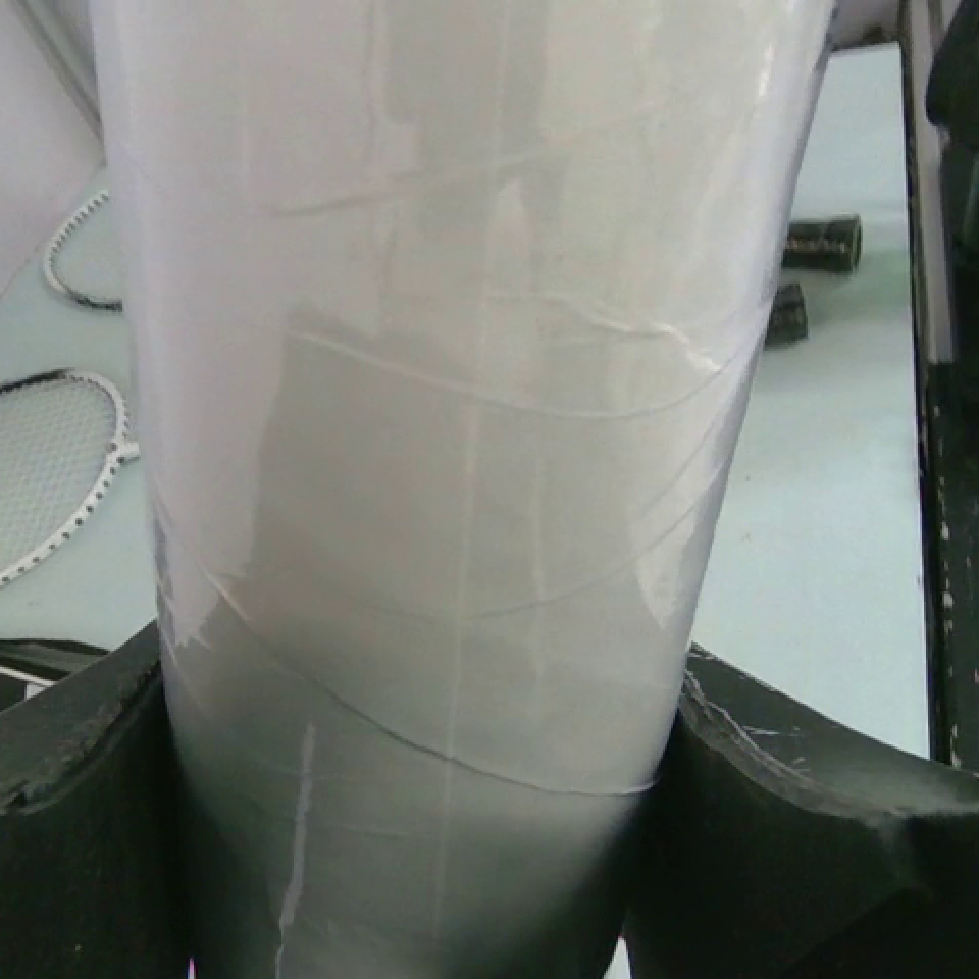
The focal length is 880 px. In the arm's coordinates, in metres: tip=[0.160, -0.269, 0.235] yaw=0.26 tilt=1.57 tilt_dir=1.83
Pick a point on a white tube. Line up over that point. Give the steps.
White tube: pixel (453, 192)
Where the gripper would land: (622, 916)
Offset right in the picture ≈ 0.033 m (measured in the arm's xy plane; from this camera angle, the point appears left of the landing spot)
Offset up in the picture ≈ -0.031 m (measured in the arm's xy plane; from this camera angle, the point appears above the landing spot)
Picture right, in the arm's axes = (cos(yaw), sin(yaw)) = (cos(0.26), sin(0.26)) = (0.966, 0.257)
Picture up, in the arm's axes = (-sin(yaw), cos(yaw)) = (-0.257, 0.966)
Move = offset right × picture right + offset up × picture up = 0.033 × (0.966, 0.257) + (-0.031) × (-0.257, 0.966) = (0.040, -0.021) m
Target = tip + move = (0.160, -0.269) + (0.040, -0.021) = (0.200, -0.290) m
Length of the move = √(0.040² + (-0.021)²) = 0.045 m
Already lined up (within 0.02 m)? 0.045 ≥ 0.02, so no
